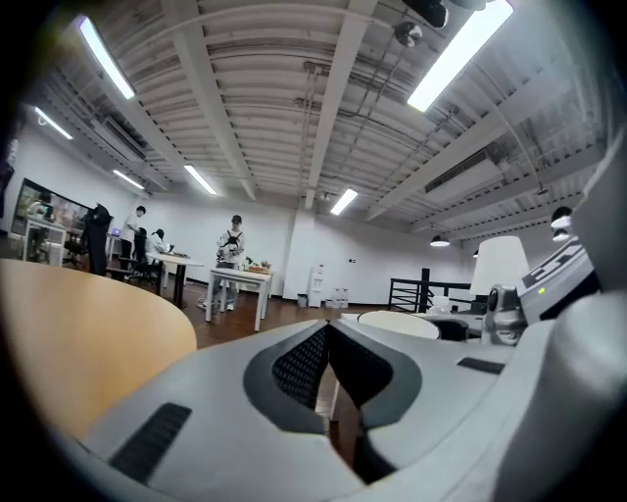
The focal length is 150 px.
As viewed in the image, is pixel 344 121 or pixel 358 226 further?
pixel 358 226

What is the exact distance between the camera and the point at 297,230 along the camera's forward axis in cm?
382.5

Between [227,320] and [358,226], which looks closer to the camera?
[227,320]

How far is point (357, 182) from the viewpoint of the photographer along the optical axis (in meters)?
3.08

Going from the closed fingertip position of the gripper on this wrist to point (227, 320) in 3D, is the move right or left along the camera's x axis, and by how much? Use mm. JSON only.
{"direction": "left", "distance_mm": 1437}

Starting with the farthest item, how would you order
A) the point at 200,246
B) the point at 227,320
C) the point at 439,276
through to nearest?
the point at 439,276
the point at 200,246
the point at 227,320

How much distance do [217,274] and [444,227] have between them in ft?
20.49

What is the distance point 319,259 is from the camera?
12.956ft

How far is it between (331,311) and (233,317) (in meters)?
2.10

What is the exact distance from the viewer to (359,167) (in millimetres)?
2559

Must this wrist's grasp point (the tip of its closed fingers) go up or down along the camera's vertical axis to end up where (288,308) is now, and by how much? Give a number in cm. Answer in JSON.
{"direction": "down", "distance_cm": 129.1}

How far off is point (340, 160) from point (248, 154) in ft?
5.89

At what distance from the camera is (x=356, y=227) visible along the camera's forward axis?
14.003ft

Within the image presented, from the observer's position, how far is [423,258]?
4.58 metres

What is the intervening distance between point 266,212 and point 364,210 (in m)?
2.88

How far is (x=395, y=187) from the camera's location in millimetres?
2974

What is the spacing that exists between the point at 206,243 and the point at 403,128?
16.041 feet

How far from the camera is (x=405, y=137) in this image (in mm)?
1689

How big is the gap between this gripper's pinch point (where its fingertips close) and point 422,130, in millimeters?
2549

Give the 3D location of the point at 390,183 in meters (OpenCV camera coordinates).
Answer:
(1.459, -1.366, 2.882)

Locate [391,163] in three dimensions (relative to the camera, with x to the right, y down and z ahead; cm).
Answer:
(122.2, -149.5, 228.6)

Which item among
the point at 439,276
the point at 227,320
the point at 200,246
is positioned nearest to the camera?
the point at 227,320

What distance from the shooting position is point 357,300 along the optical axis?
4.04 metres

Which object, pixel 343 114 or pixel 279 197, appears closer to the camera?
pixel 343 114

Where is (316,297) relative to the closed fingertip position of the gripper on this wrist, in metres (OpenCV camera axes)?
(-0.147, 1.189, 3.404)

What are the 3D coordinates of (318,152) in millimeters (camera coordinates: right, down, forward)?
(-55, -1384, 1941)

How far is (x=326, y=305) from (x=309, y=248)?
154.2 centimetres
